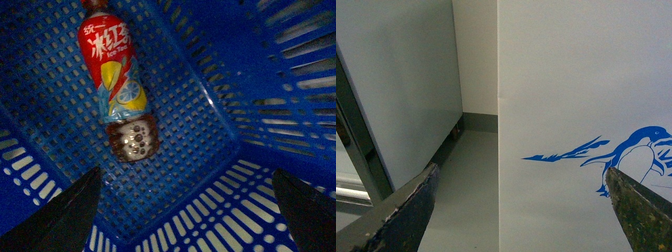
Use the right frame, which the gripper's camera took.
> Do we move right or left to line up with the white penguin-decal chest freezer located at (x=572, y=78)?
right
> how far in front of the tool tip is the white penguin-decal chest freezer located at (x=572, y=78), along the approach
around 6.3 inches
